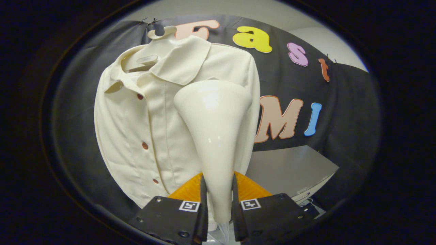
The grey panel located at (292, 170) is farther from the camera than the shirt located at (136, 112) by 18.6 cm.
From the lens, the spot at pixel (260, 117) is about 56.3 cm away.
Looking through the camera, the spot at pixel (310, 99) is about 56.2 cm away.
